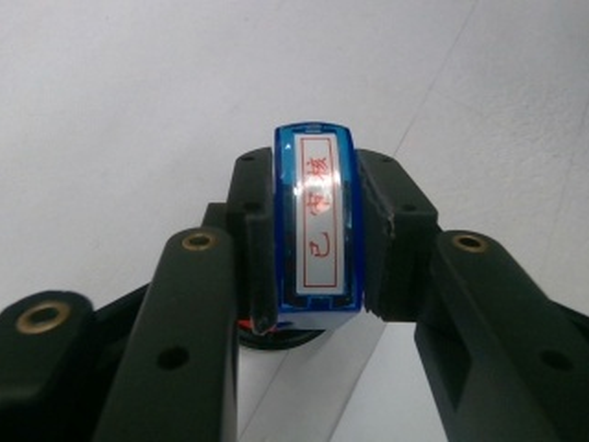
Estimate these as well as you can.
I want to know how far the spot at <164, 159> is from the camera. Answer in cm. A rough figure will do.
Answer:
20 centimetres
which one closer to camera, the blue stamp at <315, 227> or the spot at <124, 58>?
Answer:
the blue stamp at <315, 227>
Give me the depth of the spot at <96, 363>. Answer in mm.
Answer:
64 millimetres
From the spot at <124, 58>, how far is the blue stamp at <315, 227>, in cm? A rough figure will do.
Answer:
18 centimetres
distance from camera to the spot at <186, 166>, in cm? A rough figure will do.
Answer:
20 centimetres
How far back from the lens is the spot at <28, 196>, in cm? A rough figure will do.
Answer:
18 centimetres
